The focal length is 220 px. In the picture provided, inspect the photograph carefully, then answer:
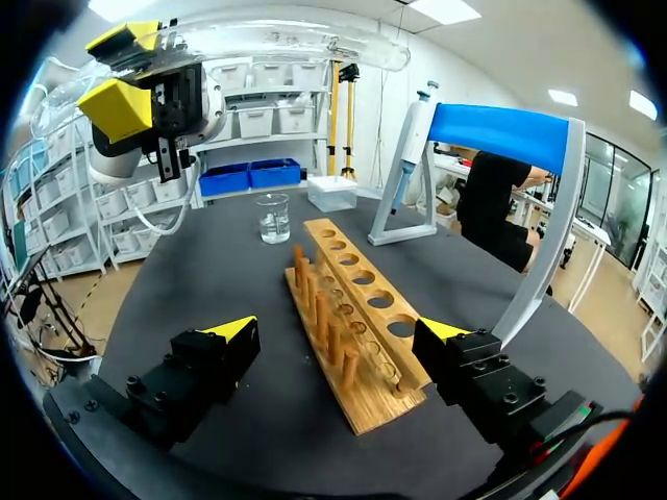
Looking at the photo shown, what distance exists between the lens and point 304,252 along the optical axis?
1.267 feet

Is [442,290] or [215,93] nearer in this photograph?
[215,93]

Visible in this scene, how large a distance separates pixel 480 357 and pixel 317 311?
0.147 metres

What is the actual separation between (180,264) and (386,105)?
8.972 ft

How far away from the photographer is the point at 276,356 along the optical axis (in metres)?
0.201

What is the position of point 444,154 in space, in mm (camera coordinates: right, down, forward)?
(1108, -923, 1969)

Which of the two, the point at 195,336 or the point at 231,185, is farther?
the point at 231,185

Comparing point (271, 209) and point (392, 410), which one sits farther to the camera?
point (271, 209)

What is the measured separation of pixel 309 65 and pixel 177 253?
176.9cm

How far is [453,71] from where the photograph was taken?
229.0cm

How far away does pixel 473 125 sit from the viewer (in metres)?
0.218

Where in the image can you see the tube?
[293, 47]

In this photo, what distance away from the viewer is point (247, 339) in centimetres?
9.1

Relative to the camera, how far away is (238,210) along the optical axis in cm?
57.6

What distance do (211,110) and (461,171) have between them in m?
1.948

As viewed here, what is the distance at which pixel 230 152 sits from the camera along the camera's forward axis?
191.8 cm

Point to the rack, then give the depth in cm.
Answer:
(354, 302), 16.7 cm

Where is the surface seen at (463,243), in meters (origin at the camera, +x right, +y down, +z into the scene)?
(0.272, 0.000, 0.424)

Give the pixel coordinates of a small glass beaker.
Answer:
(273, 219)

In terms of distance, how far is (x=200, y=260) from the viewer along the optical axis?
34.9 centimetres
